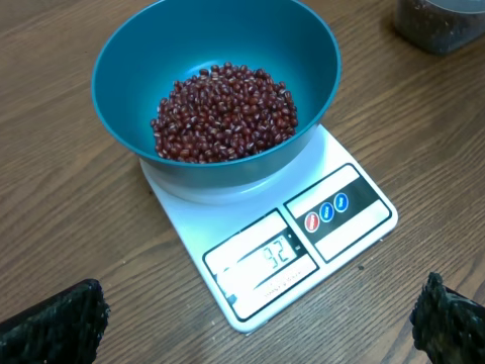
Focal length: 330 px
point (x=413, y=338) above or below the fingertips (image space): below
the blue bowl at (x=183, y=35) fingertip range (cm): 25.0
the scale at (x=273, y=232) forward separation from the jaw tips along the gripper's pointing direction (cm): 13.6
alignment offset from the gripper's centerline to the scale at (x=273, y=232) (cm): 0.5 to the right; 7.0 down
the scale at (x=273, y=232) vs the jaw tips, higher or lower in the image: higher
